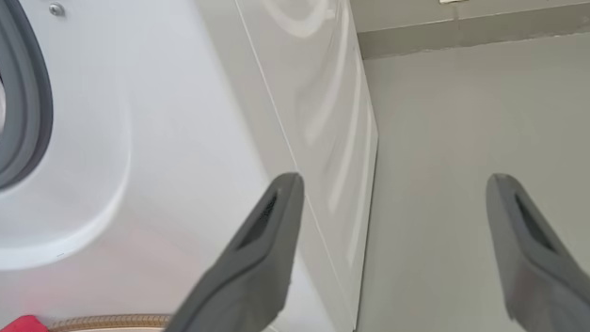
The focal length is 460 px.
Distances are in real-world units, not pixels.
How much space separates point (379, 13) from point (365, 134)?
563 millimetres

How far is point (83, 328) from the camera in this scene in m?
0.54

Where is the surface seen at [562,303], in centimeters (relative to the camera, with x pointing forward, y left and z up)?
(7.1, -4.4, -2.3)

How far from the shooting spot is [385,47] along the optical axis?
3.723 ft

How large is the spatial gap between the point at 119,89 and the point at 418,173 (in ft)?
1.79

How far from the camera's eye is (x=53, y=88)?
0.37 metres

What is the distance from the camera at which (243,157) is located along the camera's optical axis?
0.35 meters

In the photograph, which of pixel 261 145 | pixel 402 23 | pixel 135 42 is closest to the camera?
pixel 135 42

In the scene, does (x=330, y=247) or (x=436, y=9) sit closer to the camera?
(x=330, y=247)

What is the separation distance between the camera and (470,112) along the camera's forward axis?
869 millimetres

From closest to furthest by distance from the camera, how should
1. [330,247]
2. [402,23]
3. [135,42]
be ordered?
[135,42] < [330,247] < [402,23]

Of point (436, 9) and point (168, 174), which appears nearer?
point (168, 174)

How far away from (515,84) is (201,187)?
762 mm

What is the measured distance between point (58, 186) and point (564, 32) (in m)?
1.05

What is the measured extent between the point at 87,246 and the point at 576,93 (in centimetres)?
83.4

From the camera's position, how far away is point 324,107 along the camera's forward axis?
0.53m

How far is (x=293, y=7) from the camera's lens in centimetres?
44.9

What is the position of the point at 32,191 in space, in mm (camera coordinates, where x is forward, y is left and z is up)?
(451, 229, -22)

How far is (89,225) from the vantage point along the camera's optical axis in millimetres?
451

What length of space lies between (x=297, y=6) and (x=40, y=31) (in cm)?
22.1

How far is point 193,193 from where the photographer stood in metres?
0.38

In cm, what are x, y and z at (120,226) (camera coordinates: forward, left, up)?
(42.5, 14.6, -5.1)
